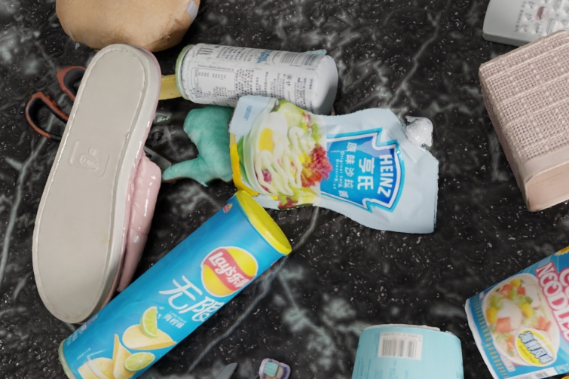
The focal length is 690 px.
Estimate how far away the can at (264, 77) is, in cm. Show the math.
Edges: (175, 70), (338, 83)
Actual size across the view ≈ 15.3 cm
Size in the image = √((338 - 175)² + (83 - 70)²) = 164 px
Distance = focal length × actual size / size in the image = 690 × 15.3 / 164 = 64.4 cm
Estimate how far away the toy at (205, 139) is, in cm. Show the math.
Edges: (205, 106), (204, 185)
Actual size across the view ≈ 7.7 cm
Size in the image = √((205 - 204)² + (185 - 106)²) = 79 px
Distance = focal length × actual size / size in the image = 690 × 7.7 / 79 = 67.3 cm
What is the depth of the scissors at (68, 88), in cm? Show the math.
Edges: (25, 104), (174, 162)
Actual size across the view ≈ 16.8 cm
Size in the image = √((174 - 25)² + (162 - 104)²) = 160 px
Distance = focal length × actual size / size in the image = 690 × 16.8 / 160 = 72.5 cm
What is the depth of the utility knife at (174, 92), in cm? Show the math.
Edges: (159, 98), (326, 50)
Actual size across the view ≈ 17.8 cm
Size in the image = √((326 - 159)² + (98 - 50)²) = 174 px
Distance = focal length × actual size / size in the image = 690 × 17.8 / 174 = 70.6 cm
